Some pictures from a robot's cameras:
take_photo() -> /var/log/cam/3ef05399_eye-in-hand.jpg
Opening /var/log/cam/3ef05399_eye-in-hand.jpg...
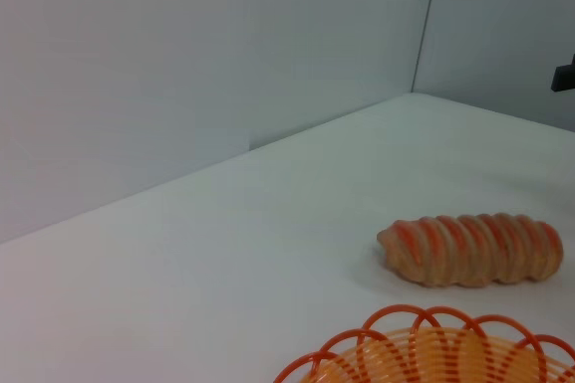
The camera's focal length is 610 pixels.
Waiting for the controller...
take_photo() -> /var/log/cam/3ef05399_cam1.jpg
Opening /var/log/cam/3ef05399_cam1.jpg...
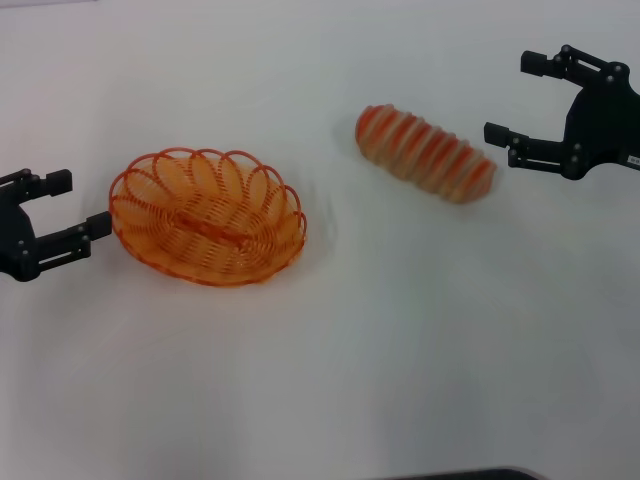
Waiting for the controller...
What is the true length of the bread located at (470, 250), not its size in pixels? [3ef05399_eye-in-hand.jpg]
In real life, the bread located at (470, 250) is about 131 millimeters long.

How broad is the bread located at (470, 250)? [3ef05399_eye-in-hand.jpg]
Width-wise, the bread located at (470, 250) comes in at 54 millimeters.

